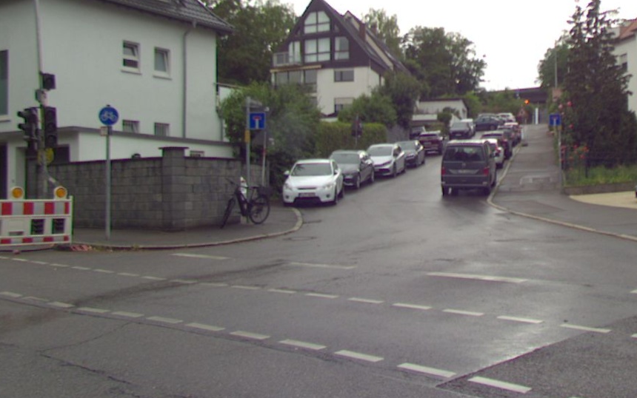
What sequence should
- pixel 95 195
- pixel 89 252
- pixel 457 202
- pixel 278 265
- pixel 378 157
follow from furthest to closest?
pixel 378 157
pixel 457 202
pixel 95 195
pixel 89 252
pixel 278 265

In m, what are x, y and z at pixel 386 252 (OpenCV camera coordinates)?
(1.24, 0.94, 13.37)

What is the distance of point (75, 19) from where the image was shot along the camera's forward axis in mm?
26852

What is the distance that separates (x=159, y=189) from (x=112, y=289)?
7.68 meters

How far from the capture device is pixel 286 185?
28434 millimetres

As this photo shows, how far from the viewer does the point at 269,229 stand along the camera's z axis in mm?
18787

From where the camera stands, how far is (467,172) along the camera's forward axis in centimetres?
2673

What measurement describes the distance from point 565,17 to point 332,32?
39.4 meters

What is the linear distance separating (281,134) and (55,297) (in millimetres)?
17875

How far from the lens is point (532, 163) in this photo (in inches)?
1542

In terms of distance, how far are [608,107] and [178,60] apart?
1777cm

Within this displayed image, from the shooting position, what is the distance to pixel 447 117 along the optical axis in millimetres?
75886

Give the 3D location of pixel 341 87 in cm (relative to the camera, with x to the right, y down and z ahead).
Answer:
(224, -1007, 6873)

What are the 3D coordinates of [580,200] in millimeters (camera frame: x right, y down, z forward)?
(8739, 59, 23748)

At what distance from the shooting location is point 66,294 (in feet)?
34.4

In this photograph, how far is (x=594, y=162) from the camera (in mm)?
29679

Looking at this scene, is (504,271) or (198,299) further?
(198,299)

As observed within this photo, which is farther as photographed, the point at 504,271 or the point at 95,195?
the point at 95,195

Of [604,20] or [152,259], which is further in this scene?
[604,20]

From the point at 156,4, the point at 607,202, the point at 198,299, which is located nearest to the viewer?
the point at 198,299

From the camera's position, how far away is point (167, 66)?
30116mm

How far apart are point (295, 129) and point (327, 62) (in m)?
43.1

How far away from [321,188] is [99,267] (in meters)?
12.0
